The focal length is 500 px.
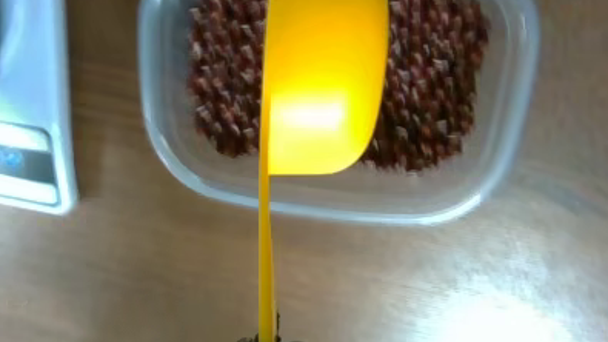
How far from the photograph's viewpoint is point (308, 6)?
0.393ft

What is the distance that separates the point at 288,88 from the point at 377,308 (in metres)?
0.241

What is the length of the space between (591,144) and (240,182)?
0.188 m

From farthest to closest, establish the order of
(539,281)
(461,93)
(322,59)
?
(539,281) > (461,93) > (322,59)

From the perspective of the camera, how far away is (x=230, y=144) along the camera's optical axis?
25.1cm

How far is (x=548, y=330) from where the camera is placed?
317 mm

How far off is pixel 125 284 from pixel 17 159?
113mm

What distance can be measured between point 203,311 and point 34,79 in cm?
18.8

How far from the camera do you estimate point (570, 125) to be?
27.2 cm

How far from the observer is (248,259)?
32.8 centimetres

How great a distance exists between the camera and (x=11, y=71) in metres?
0.274

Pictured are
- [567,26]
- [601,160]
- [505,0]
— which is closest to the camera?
[505,0]

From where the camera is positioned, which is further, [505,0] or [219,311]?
[219,311]

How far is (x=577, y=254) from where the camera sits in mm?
297

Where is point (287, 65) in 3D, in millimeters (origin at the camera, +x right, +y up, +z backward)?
(-4, 25, -119)

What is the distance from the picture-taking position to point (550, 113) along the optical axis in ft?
0.891

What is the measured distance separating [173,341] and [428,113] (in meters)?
0.250

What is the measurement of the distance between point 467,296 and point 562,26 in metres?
0.165

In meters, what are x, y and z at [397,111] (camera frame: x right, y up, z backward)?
(0.045, 0.029, -0.247)

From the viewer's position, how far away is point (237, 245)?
32.5cm

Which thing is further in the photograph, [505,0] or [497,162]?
[497,162]

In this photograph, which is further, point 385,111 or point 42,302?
point 42,302

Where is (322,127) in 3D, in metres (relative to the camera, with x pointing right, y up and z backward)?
(0.004, 0.011, -0.126)
